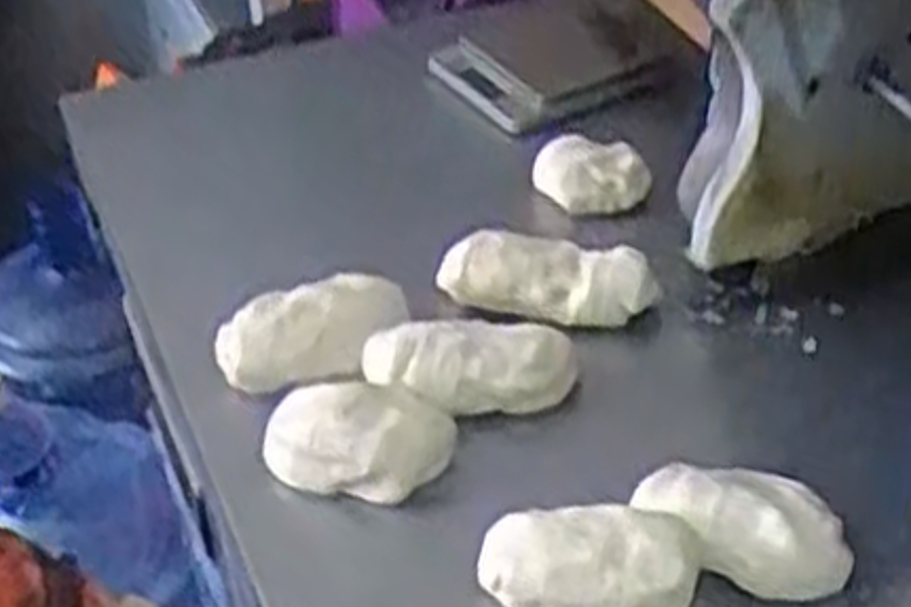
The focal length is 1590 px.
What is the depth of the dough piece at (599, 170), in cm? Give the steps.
Opposite edges: (531, 175), (652, 175)
Physical size ≈ 6.9 cm
Size in the image = 652 - 531 = 121 px
Depth = focal length * physical size / size in the image = 1590 * 6.9 / 121 = 90.7 cm
